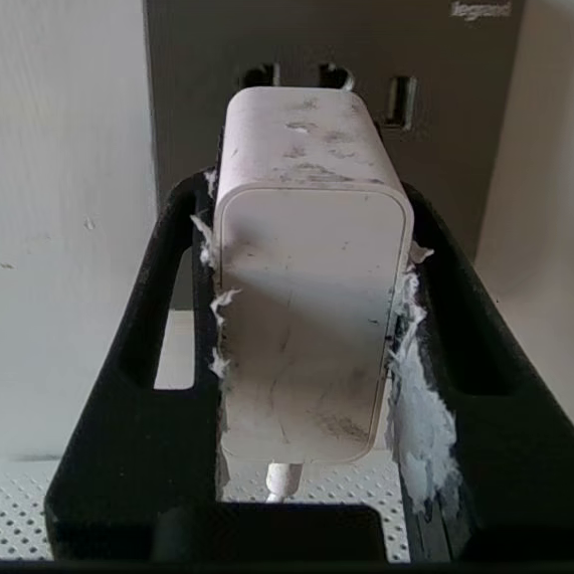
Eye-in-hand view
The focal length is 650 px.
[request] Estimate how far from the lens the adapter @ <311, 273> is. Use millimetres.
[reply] The adapter @ <311, 273> sits about 99 millimetres away.
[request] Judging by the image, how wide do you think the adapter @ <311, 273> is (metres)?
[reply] Just about 0.028 metres.
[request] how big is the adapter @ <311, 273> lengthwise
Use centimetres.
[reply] Around 7.0 centimetres long.
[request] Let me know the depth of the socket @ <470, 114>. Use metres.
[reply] 0.159 metres, roughly.
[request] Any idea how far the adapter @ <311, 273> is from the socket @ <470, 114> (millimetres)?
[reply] It comes to 83 millimetres.
